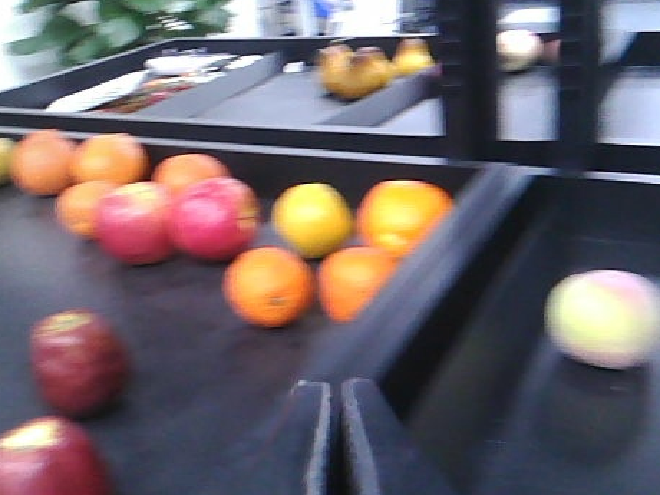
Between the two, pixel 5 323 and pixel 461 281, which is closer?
pixel 461 281

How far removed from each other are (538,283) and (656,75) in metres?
0.879

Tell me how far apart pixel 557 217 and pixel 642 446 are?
13.52 inches

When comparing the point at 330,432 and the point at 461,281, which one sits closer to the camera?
the point at 330,432

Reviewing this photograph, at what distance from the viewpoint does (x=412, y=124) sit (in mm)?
1277

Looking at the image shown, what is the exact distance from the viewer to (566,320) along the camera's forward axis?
0.573 metres

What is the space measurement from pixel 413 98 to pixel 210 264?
0.724 meters

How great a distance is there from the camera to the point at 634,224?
2.519 ft

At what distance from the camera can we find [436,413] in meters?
0.530

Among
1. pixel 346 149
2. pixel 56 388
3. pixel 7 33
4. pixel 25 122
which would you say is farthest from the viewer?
pixel 7 33

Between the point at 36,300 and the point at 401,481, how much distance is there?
0.766 meters

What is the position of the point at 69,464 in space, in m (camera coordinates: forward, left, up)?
(0.421, 0.154, -0.128)

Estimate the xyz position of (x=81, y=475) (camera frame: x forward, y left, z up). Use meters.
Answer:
(0.423, 0.148, -0.136)

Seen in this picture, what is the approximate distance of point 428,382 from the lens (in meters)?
0.540

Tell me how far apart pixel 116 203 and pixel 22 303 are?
148mm

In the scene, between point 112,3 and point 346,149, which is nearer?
point 346,149

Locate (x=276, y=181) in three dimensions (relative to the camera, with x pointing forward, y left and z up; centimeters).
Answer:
(98.7, 7.5, 9.2)

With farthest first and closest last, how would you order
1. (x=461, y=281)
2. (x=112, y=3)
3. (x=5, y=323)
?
(x=112, y=3), (x=5, y=323), (x=461, y=281)

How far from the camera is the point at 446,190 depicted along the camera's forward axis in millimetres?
867

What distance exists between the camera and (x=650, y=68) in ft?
4.738

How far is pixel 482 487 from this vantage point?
1.546ft

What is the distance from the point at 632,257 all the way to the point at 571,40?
0.773 ft

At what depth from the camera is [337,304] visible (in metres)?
0.638
